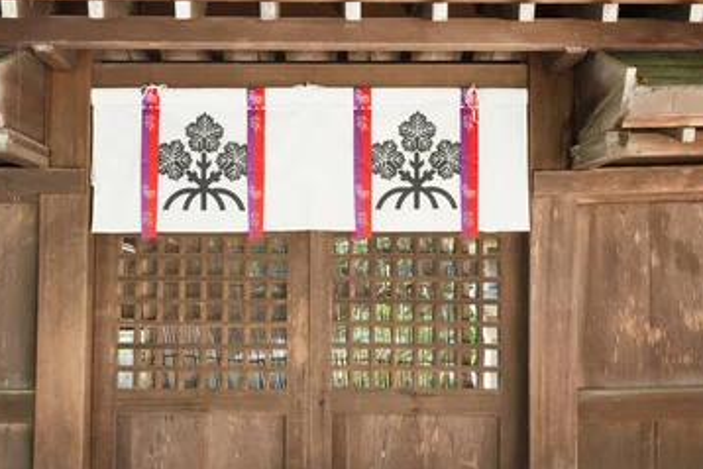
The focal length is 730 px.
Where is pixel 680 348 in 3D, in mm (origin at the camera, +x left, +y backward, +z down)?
(-2183, -4962, 759)

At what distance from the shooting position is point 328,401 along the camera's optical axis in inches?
193

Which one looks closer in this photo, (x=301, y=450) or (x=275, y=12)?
(x=275, y=12)

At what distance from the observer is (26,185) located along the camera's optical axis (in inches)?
181

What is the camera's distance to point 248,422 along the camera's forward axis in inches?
193

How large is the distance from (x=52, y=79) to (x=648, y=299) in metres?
4.20

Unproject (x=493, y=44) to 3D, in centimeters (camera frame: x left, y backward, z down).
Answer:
(-84, -437, -113)

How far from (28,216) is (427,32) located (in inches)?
110

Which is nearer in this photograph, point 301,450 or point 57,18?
point 57,18

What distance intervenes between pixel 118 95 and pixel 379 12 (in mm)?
1760

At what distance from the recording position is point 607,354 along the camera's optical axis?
4.93 m

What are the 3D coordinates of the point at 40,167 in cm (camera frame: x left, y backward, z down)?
(200, -458, -43)

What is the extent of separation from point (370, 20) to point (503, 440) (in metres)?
2.90

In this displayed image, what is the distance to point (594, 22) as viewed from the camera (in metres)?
4.33

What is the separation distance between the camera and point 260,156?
4.66 metres

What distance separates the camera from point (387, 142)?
472 cm

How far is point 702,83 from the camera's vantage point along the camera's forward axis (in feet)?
13.5

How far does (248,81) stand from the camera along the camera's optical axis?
15.6 ft

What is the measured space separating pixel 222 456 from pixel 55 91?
8.75 feet

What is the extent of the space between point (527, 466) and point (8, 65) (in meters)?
4.04
